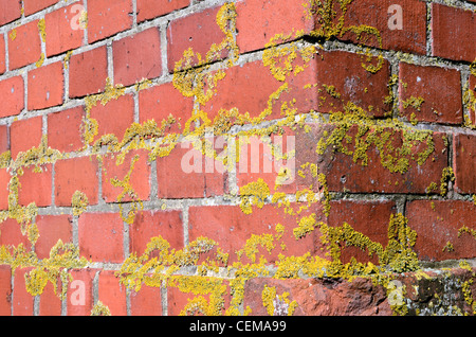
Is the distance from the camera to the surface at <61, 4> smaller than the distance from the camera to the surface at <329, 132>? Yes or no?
No.
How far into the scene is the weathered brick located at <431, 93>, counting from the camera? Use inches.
Roughly 37.5 in.
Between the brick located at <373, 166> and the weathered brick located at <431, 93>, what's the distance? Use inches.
Roughly 4.7 in.
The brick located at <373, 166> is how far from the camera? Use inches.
Roughly 35.4 in.
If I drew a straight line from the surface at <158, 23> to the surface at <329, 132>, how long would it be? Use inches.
Roughly 10.2 in.
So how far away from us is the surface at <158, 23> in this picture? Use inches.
Roughly 39.6 in.
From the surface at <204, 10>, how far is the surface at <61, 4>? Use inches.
Roughly 10.2 in.
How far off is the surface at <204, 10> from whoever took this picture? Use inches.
Roughly 37.8 in.
